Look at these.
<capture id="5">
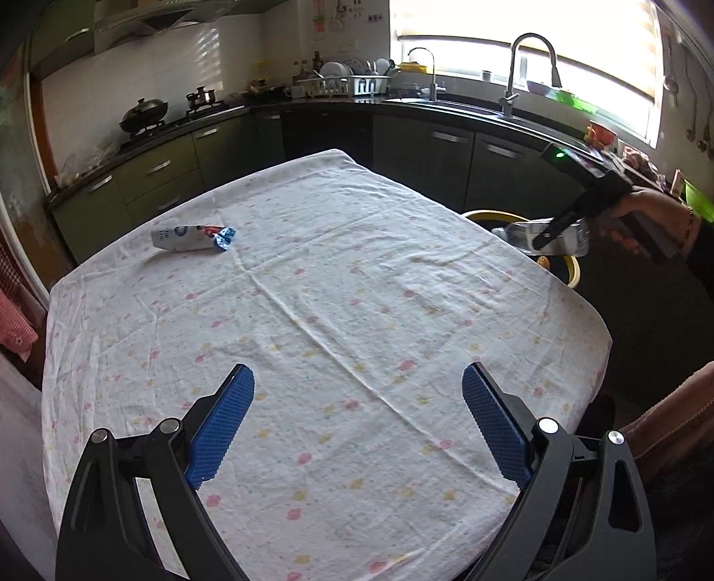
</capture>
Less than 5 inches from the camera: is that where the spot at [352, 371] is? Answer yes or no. no
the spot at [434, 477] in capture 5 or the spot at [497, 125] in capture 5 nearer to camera spot at [434, 477] in capture 5
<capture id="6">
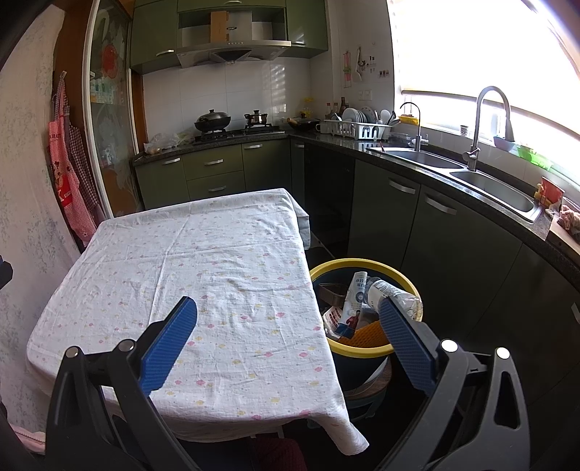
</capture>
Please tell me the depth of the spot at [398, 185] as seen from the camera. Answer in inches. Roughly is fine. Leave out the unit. 28
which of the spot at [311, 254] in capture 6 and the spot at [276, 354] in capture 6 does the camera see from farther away spot at [311, 254] in capture 6
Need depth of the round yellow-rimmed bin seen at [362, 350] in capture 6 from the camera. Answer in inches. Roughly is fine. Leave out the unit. 11
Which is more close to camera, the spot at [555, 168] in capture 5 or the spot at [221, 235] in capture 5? spot at [221, 235] in capture 5
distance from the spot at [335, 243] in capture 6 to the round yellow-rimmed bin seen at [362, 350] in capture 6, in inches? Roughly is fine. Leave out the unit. 44
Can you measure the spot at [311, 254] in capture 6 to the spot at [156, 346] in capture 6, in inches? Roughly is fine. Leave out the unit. 58
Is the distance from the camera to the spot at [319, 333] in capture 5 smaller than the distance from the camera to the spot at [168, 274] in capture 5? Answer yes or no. yes
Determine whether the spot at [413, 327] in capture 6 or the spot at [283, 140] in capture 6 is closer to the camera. spot at [413, 327] in capture 6
